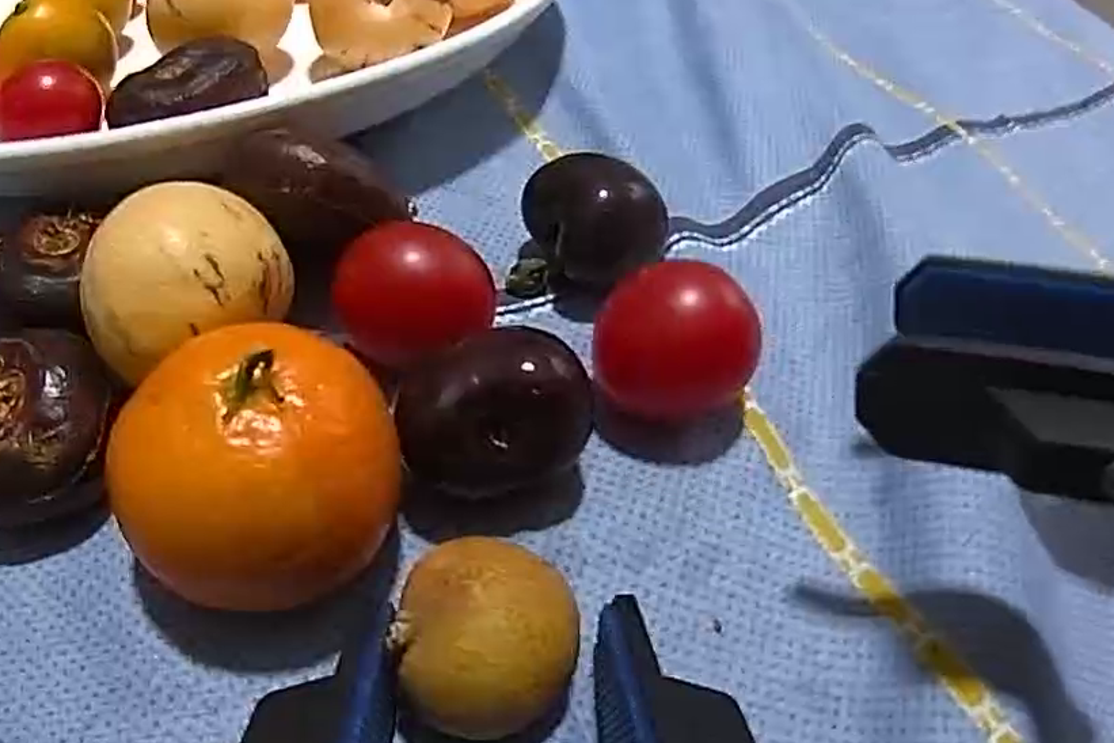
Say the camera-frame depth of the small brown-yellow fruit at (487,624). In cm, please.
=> 10.7 centimetres
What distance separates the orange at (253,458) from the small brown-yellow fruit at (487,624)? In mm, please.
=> 38 millimetres
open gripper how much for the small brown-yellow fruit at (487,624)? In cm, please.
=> 2.5 centimetres
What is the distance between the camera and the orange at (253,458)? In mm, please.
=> 109 millimetres
